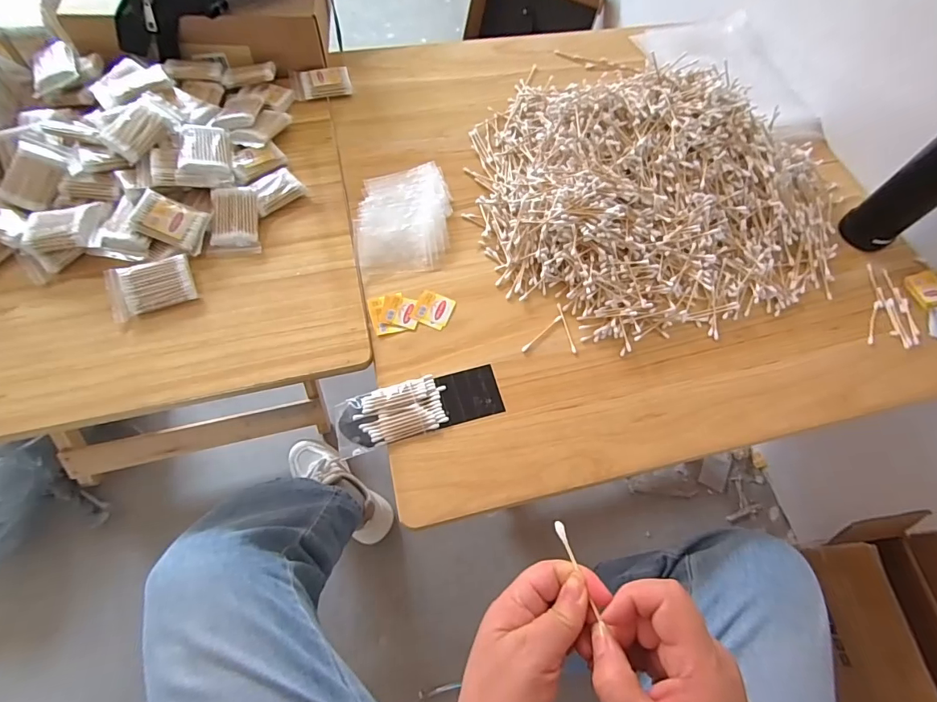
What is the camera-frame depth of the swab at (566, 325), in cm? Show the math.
Opposite edges: (557, 303), (575, 354)
True size parallel to the image plane ≈ 6.6 cm
Apparent size = sqrt((575 - 557)^2 + (354 - 303)^2) = 54 px
Focal length ≈ 460 px
Distance = focal length * true size / apparent size = 460 * 6.6 / 54 = 56.2 cm
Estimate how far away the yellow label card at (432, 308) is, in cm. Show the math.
Opposite edges: (415, 303), (451, 317)
True size parallel to the image plane ≈ 4.8 cm
Apparent size = sqrt((451 - 415)^2 + (317 - 303)^2) = 39 px
Distance = focal length * true size / apparent size = 460 * 4.8 / 39 = 56.6 cm
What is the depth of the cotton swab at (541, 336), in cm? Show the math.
Opposite edges: (521, 352), (562, 316)
True size parallel to the image plane ≈ 6.6 cm
Apparent size = sqrt((562 - 521)^2 + (352 - 316)^2) = 55 px
Distance = focal length * true size / apparent size = 460 * 6.6 / 55 = 55.2 cm
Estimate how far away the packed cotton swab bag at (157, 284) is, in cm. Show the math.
Opposite edges: (110, 298), (193, 275)
True size parallel to the image plane ≈ 10.2 cm
Apparent size = sqrt((193 - 110)^2 + (298 - 275)^2) = 86 px
Distance = focal length * true size / apparent size = 460 * 10.2 / 86 = 54.6 cm
